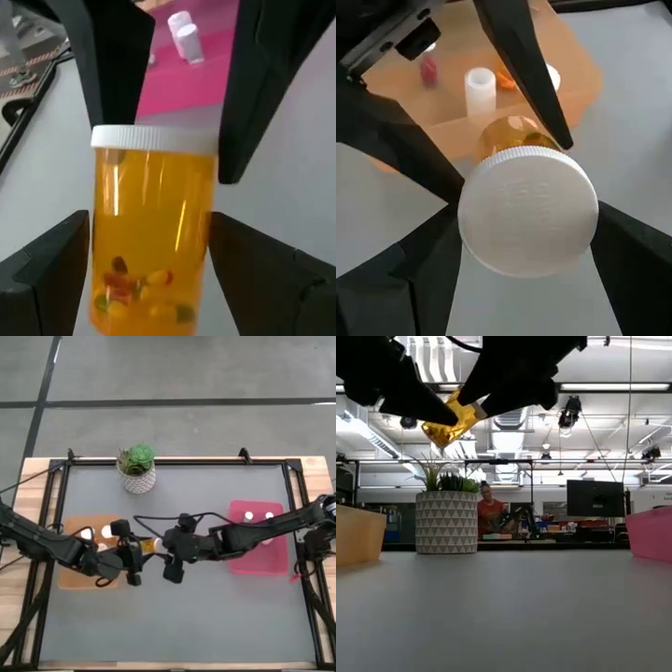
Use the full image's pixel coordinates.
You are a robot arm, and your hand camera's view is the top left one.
Query: depth of the surface at 121,59
Answer in a sentence.
Result: From the viewpoint of this photo, the surface at 121,59 is 123 millimeters away.
Query: So how far away from us is the orange medicine bottle @ 152,233 in this picture? Answer in a sentence.
Result: From the viewpoint of this photo, the orange medicine bottle @ 152,233 is 92 millimeters away.
Query: Depth of the surface at 18,198 from the viewer? Answer in a sentence.
Result: The depth of the surface at 18,198 is 416 millimeters.
Query: the depth at the surface at 67,188? Answer in a sentence.
Result: The depth of the surface at 67,188 is 392 millimeters.
Query: Any idea how far the orange medicine bottle @ 152,233 is from the surface at 213,26? Answer in a sentence.
Result: Taking depth into account, the orange medicine bottle @ 152,233 and the surface at 213,26 are 456 millimeters apart.
Query: The surface at 311,112: less than 800 millimeters from camera?
Result: Yep.
Query: Compute the depth of the surface at 213,26 in camera coordinates. Answer in a sentence.
Result: Along the camera's viewing axis, the surface at 213,26 is 476 millimeters out.
Query: Depth reading at the surface at 84,251? Answer in a sentence.
Result: In camera coordinates, the surface at 84,251 has a depth of 93 millimeters.
